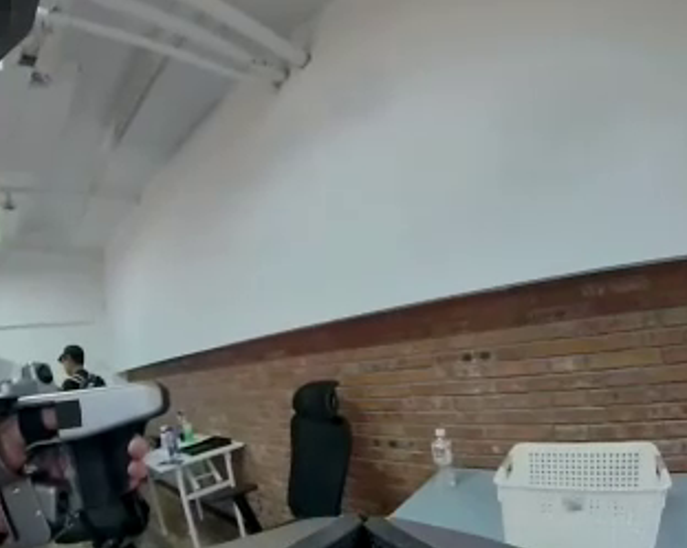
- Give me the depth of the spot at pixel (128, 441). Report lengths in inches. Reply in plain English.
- The distance between the lens and the spot at pixel (128, 441) is 8.1 in.
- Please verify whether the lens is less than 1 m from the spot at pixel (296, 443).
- No
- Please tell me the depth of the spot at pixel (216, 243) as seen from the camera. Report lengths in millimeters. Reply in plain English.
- From the lens, the spot at pixel (216, 243) is about 2100 mm away.
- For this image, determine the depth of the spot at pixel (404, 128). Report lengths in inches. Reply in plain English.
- From where the picture was taken, the spot at pixel (404, 128) is about 50.8 in away.
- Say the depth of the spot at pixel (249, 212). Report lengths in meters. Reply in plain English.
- The distance between the lens and the spot at pixel (249, 212) is 1.888 m.
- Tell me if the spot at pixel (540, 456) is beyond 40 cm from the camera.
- Yes
